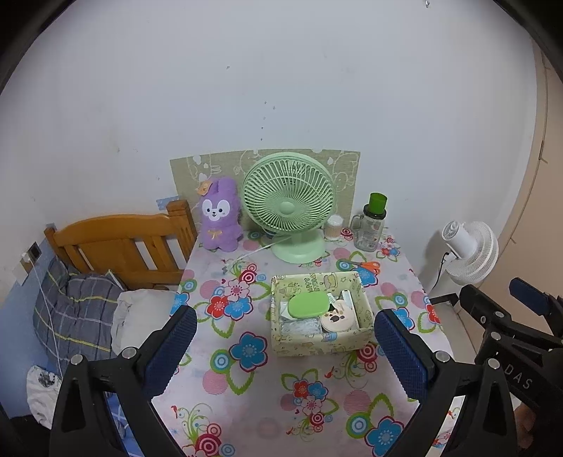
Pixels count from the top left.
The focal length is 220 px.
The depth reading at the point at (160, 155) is 56 cm.
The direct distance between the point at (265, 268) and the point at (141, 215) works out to 50 cm.
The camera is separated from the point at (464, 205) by 74 cm.
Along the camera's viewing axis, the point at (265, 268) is 62 cm out.
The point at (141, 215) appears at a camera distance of 66 cm.
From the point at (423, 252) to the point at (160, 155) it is 117 cm.
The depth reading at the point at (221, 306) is 52 cm.
